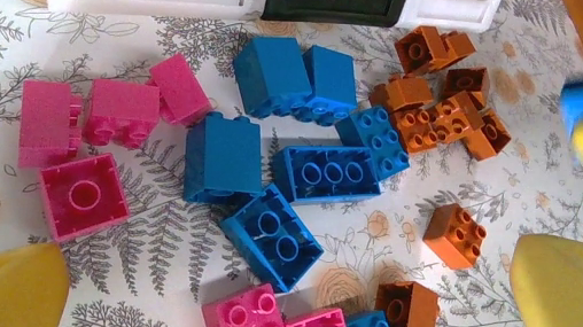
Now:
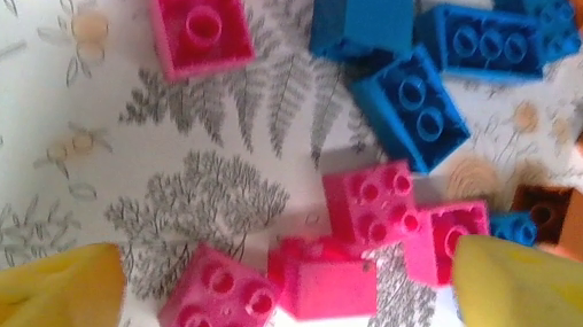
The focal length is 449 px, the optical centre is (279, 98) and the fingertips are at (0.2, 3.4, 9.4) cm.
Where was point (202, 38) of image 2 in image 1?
[83, 204]
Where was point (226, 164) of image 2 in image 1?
[112, 310]
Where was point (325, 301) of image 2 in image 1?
out of view
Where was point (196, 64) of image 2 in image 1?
[78, 229]
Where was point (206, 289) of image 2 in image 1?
out of view
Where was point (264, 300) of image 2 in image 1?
out of view
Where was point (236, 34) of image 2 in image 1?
[113, 197]
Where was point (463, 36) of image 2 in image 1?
[310, 168]
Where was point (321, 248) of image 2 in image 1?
out of view
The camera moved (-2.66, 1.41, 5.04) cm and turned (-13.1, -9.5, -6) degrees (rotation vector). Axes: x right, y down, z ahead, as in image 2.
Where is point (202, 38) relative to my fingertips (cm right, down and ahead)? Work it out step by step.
In image 1: (83, 204)
Lens distortion: small
With the camera's turn undone = (83, 204) rotated by (13.1, 9.5, 6) degrees = (166, 81)
Shift in y = 81 - 38 = 43 px
Pixels from centre = 81 - 98 = -17 px
Depth = (focal length * move down - pixels from centre * move ahead) / shift = (449 * 1.41 - (-17) * 5.04) / 43 = (633.09 - (-85.68)) / 43 = 718.77 / 43 = 16.7 cm
Right of the camera = (x - centre x) * depth / focal length = (202 - 279) * 16.7 / 449 = -2.9 cm
Down from the camera = (y - centre y) * depth / focal length = (38 - 98) * 16.7 / 449 = -2.2 cm
Offset = (right, down, depth) - fingertips = (-2.9, -2.2, 16.7) - (0.2, 3.4, 9.4) = (-3.1, -5.6, 7.3) cm
Would closing now pinch that exact spot? no
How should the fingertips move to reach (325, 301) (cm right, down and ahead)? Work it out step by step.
In image 1: out of view, so can't triangulate
Depth by eye ~ 15.3 cm
Right of the camera = (x - centre x) * depth / focal length = (325 - 279) * 15.3 / 449 = 1.6 cm
Down from the camera = (y - centre y) * depth / focal length = (301 - 98) * 15.3 / 449 = 6.9 cm
Offset = (right, down, depth) - fingertips = (1.6, 6.9, 15.3) - (0.2, 3.4, 9.4) = (1.4, 3.5, 5.9) cm
Would closing now pinch that exact spot? no
